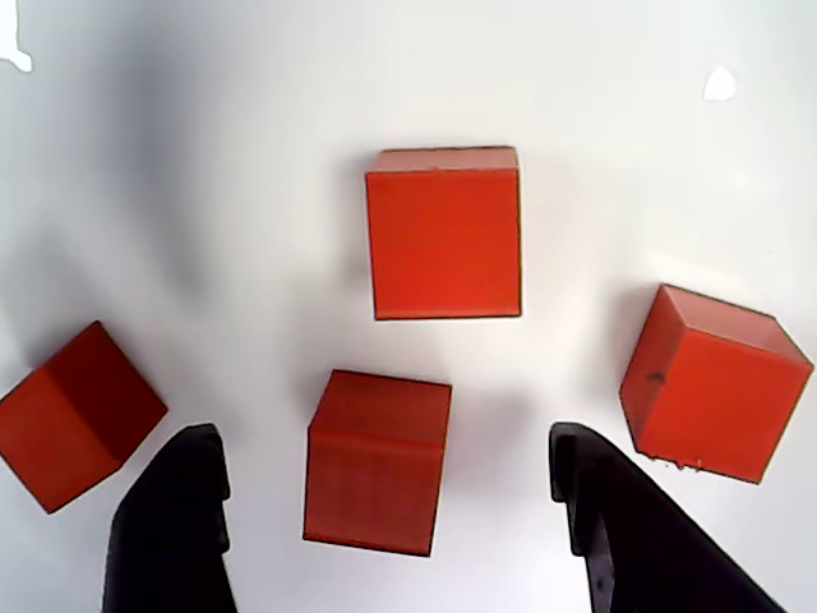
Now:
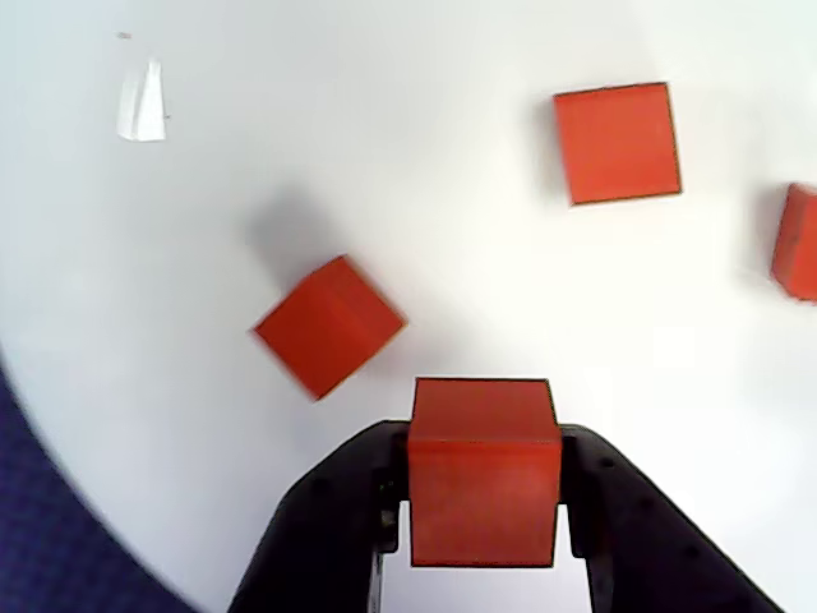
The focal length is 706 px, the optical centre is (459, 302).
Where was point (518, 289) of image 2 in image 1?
[293, 385]
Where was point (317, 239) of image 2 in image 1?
[70, 299]
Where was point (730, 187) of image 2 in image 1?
[580, 283]
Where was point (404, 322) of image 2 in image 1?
[165, 408]
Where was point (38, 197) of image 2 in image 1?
out of view
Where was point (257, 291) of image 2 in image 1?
[22, 349]
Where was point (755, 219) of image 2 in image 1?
[608, 325]
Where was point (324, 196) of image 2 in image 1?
[78, 251]
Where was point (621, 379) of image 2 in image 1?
hidden
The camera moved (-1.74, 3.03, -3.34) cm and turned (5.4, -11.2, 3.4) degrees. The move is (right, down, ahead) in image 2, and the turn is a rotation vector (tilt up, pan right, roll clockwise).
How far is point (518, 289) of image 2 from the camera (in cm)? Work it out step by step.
Same point in image 1: (293, 385)
Lens distortion: small
Corrected for the turn = (293, 385) rotated by (-5.4, 11.2, -3.4) degrees = (440, 456)
Disparity in y = 456 - 289 = 167 px
Pixels from centre = 456 - 302 = 154 px
Depth = (focal length * move down - pixels from centre * move ahead) / disparity = (706 * 3.03 - 154 * (-3.34)) / 167 = (2139.18 - (-514.36)) / 167 = 2653.54 / 167 = 15.9 cm
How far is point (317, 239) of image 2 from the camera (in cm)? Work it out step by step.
Same point in image 1: (70, 299)
Lens distortion: too large to triangulate
Depth: about 16.5 cm
